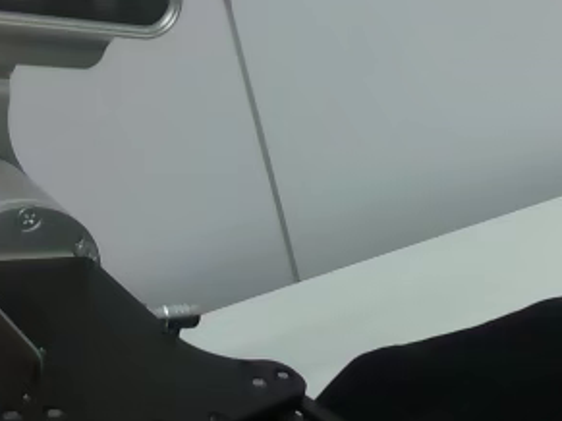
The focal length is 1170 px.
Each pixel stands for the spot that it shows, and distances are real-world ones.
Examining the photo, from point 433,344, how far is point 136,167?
28.3 centimetres

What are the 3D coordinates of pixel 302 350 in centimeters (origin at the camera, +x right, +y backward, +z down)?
(1.2, -68.1, 8.2)

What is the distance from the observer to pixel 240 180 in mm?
838

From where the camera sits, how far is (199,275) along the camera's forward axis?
2.792 ft

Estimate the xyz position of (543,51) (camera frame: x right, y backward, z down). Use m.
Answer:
(0.193, -0.857, -0.117)

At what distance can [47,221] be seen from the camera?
359 mm

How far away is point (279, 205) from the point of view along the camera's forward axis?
85.0 cm

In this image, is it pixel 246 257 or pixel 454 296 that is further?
pixel 246 257

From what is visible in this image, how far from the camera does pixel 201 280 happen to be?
2.797 feet

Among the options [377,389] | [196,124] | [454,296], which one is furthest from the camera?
[196,124]

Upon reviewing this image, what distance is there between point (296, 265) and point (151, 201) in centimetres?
11.9

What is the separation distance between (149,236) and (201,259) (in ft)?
0.137

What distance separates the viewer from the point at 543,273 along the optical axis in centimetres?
70.3

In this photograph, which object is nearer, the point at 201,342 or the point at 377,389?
the point at 377,389

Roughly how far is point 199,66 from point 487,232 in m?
0.227

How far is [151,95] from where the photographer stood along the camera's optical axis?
0.807 m

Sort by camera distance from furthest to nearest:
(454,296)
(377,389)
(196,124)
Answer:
(196,124) → (454,296) → (377,389)

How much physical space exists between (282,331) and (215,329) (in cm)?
5.3

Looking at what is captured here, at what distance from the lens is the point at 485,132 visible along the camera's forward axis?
2.841 ft

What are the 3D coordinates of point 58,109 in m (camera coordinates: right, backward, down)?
(-0.148, -0.797, -0.068)

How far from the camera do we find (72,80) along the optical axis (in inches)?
31.26

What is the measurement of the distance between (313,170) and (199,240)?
0.316 feet

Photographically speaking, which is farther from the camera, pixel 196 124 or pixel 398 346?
pixel 196 124
